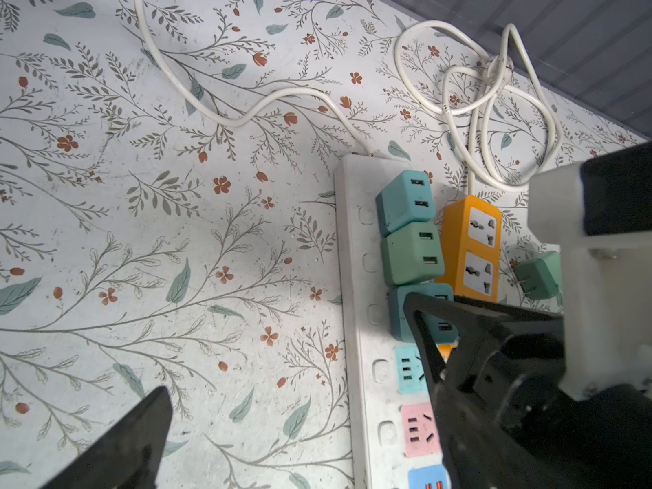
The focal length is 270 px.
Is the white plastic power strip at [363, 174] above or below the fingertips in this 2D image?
above

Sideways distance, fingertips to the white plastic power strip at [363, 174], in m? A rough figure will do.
right by 0.06

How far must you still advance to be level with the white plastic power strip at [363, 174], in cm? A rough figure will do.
20

